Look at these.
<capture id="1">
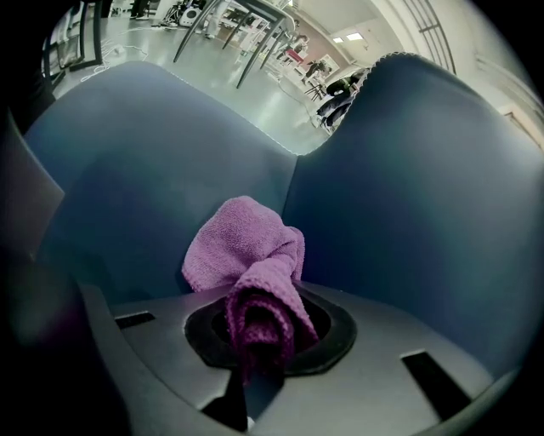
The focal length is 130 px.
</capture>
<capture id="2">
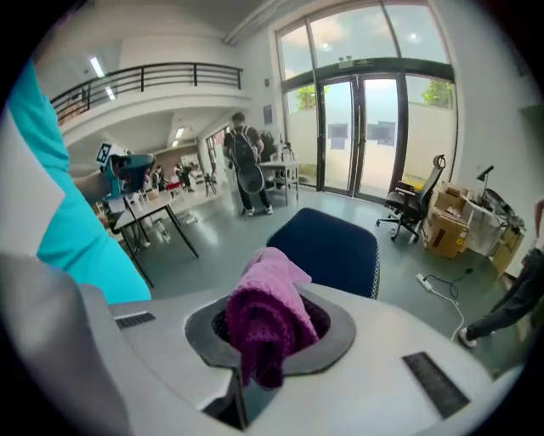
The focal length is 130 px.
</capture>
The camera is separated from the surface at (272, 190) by 3.17 m.
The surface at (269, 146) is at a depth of 2.92 m.
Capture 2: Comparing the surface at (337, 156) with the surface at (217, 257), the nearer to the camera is the surface at (217, 257).
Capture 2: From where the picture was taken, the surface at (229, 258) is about 1.38 m away.
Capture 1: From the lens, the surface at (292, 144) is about 1.09 m away.
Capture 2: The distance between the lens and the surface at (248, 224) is 2.01 m.
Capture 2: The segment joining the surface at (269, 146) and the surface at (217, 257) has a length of 2.71 m.
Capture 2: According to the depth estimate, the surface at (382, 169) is 1.90 m from the camera.
